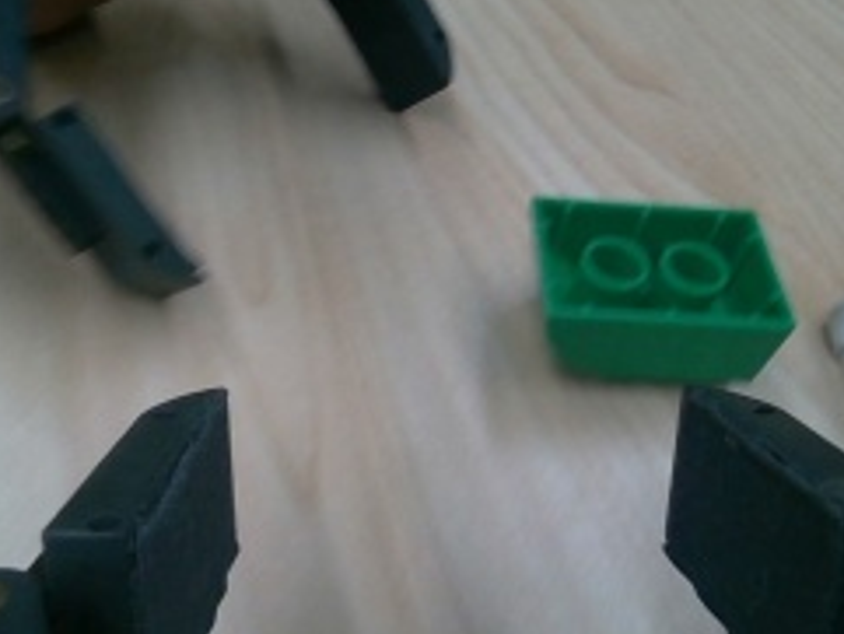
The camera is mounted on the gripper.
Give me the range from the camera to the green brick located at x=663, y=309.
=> Approx. 14.8 centimeters.
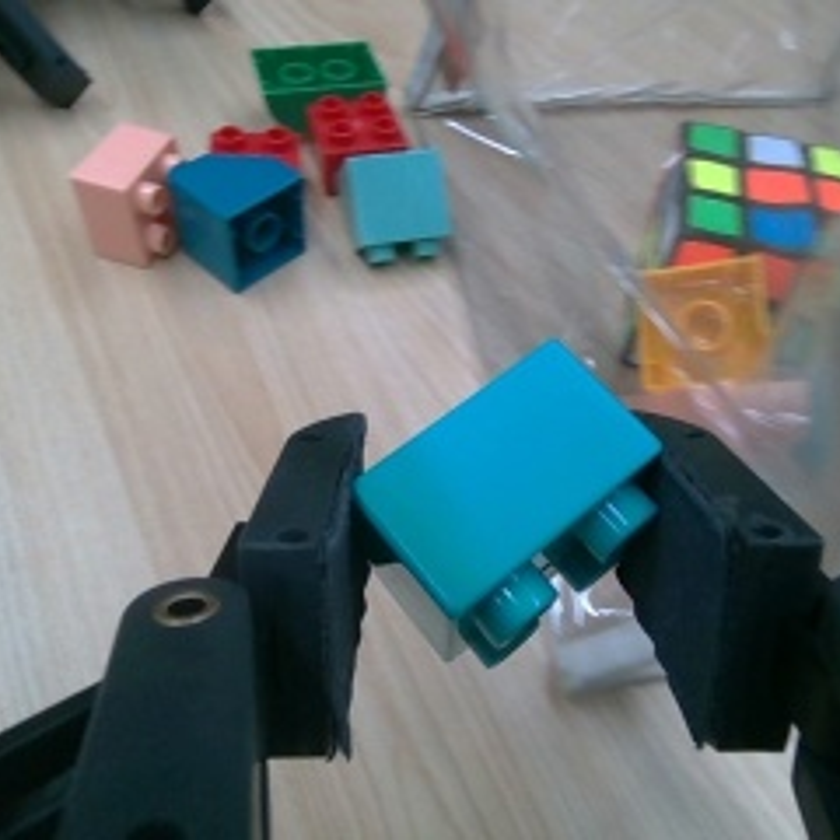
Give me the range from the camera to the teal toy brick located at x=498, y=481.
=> Approx. 8.7 centimeters.
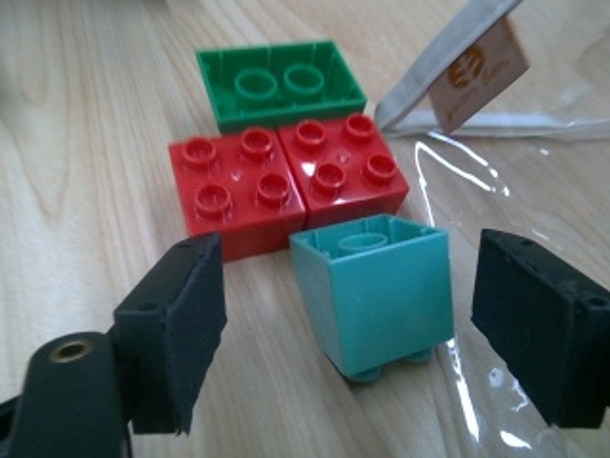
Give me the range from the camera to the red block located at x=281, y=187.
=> Approx. 11.4 centimeters.
